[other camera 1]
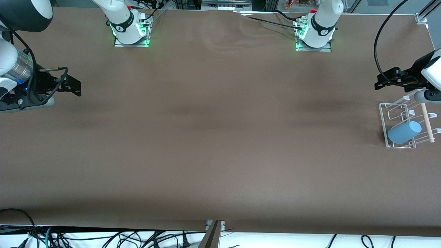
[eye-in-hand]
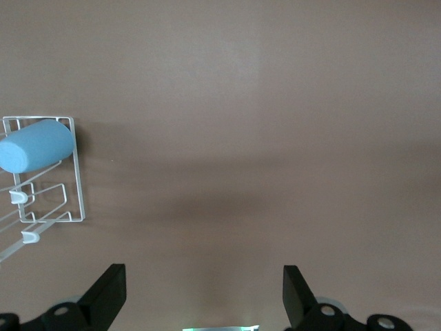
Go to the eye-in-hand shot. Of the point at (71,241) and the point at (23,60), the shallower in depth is the point at (23,60).
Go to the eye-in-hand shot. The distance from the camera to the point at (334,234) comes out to 632mm.
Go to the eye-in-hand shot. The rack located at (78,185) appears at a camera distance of 576mm.
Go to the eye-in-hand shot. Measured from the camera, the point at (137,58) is 518mm away.
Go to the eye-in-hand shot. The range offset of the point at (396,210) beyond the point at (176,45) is 107mm.
